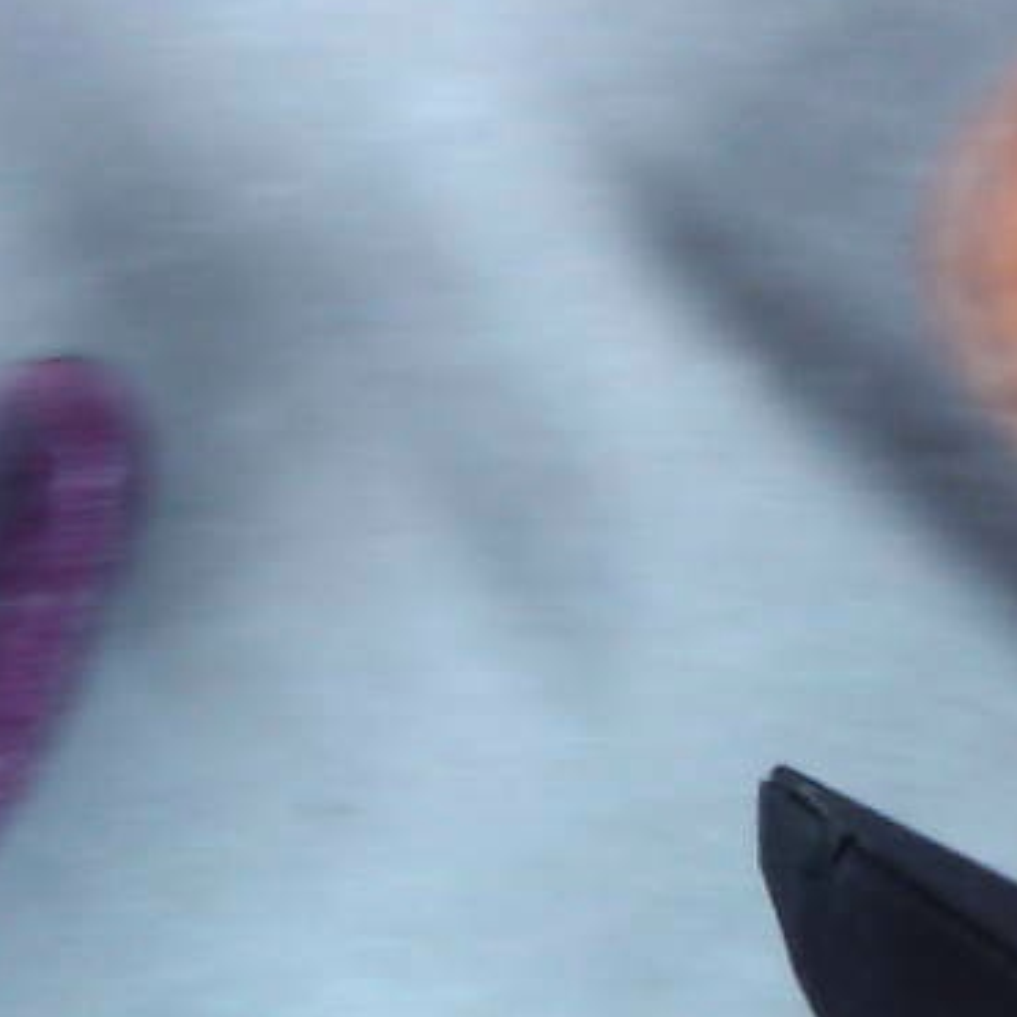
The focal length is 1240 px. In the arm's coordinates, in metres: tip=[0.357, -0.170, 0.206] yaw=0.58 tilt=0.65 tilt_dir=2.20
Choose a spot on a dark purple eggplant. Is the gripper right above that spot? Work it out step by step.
Dark purple eggplant: pixel (15, 601)
Where the gripper would land: (374, 884)
Error right in the picture ≈ -0.086 m
Error up in the picture ≈ 0.066 m
Picture right, in the arm's axes = (cos(yaw), sin(yaw)) = (cos(0.58), sin(0.58)) = (0.836, 0.548)
Picture up, in the arm's axes = (-sin(yaw), cos(yaw)) = (-0.548, 0.836)
Move = error right × picture right + error up × picture up = -0.086 × (0.836, 0.548) + 0.066 × (-0.548, 0.836) = (-0.108, 0.008) m
Target = tip + move = (0.357, -0.170) + (-0.108, 0.008) = (0.249, -0.162) m
Length of the move = √((-0.108)² + 0.008²) = 0.108 m
Lined up (within 0.02 m)? 0.108 ≥ 0.02, so no
